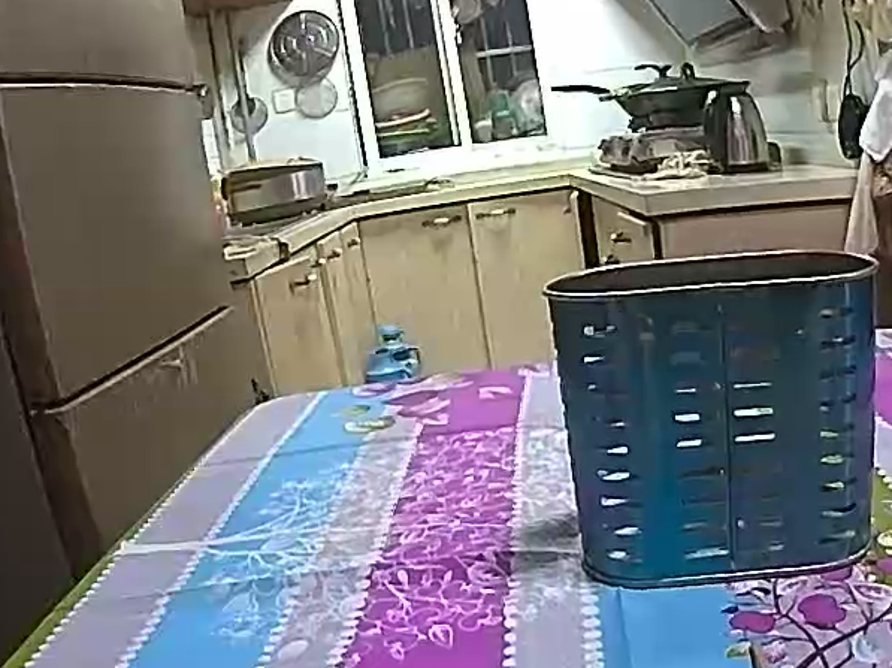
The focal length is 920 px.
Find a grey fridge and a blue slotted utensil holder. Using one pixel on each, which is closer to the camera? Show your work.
Grey fridge: pixel (39, 81), depth ≈ 86.0 cm
Blue slotted utensil holder: pixel (711, 417), depth ≈ 40.0 cm
Depths: 40.0 < 86.0
Answer: blue slotted utensil holder
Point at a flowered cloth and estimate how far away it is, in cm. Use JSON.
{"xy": [428, 529], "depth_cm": 53.3}
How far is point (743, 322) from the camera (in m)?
0.382
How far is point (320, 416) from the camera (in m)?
0.788
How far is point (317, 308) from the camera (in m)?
2.324
